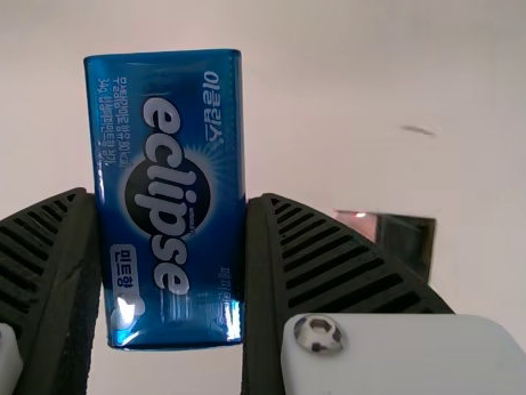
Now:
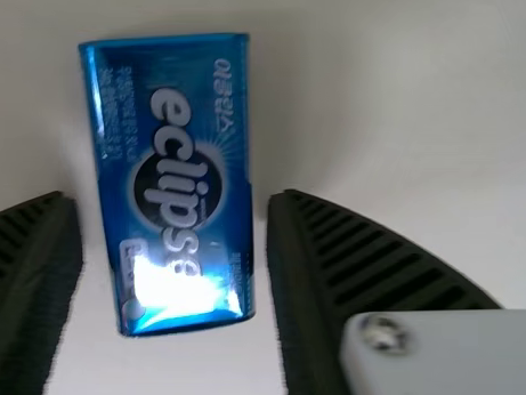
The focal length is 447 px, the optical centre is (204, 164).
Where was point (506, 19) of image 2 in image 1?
out of view
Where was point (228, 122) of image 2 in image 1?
moved
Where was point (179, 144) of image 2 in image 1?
moved
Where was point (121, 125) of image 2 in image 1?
moved
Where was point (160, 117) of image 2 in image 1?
moved
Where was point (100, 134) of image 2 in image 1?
moved
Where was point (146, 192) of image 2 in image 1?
moved
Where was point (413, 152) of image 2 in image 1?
out of view
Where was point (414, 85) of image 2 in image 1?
out of view
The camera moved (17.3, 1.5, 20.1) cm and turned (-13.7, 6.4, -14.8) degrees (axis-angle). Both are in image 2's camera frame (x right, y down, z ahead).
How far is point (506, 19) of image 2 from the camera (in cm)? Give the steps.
Match in image 1: out of view, so can't triangulate
Estimated depth ≈ 12.1 cm
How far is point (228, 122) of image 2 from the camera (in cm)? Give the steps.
Match in image 1: it moved, so can't triangulate
Estimated depth ≈ 10.3 cm
